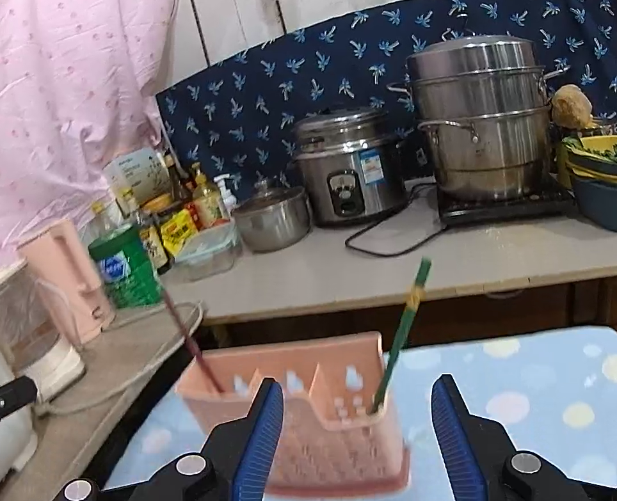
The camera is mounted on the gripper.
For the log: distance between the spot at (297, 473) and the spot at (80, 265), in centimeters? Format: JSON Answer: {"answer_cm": 57.9}
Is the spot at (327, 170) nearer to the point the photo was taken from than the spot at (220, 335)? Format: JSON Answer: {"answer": false}
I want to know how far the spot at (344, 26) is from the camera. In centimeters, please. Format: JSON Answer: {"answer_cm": 96.6}
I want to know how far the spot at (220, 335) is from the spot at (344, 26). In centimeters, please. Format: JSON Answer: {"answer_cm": 84.9}
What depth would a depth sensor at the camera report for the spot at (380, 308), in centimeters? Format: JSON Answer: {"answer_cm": 63.6}
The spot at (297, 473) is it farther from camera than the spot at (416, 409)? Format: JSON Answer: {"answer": false}
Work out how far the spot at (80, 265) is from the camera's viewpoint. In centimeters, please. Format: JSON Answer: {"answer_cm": 67.4}
